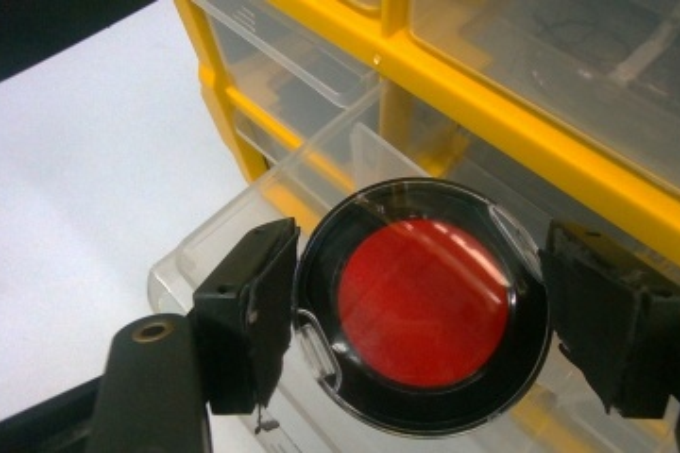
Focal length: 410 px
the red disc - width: 3.4 centimeters
